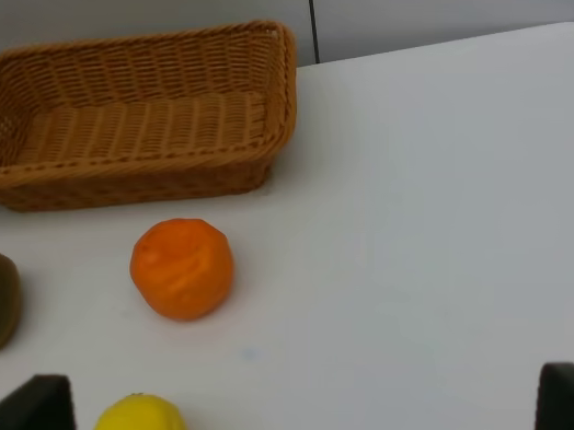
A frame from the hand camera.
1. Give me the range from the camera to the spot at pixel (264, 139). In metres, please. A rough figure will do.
0.51
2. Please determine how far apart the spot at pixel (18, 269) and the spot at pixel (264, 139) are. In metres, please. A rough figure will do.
0.22
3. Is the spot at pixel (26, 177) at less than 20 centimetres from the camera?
Nope
